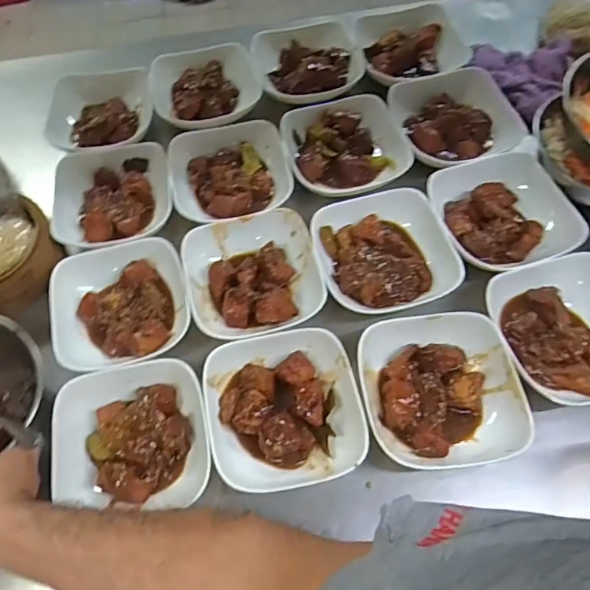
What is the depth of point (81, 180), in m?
0.624
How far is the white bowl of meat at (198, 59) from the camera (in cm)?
73.8
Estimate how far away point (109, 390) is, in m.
0.480
